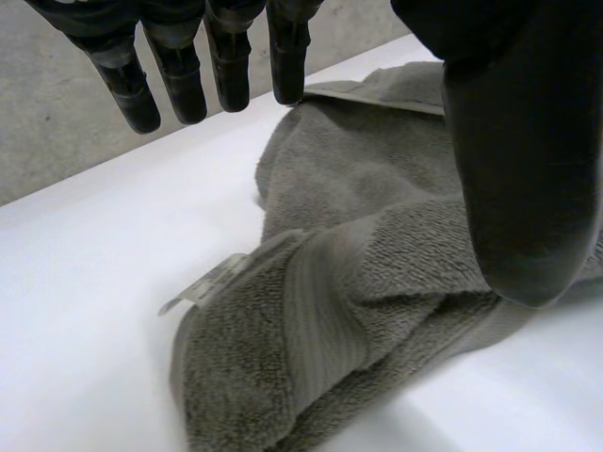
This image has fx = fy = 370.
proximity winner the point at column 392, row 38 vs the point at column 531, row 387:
point at column 531, row 387
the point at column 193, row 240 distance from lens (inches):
13.6
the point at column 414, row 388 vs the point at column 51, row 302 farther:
point at column 51, row 302
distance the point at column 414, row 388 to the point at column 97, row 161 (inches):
26.9
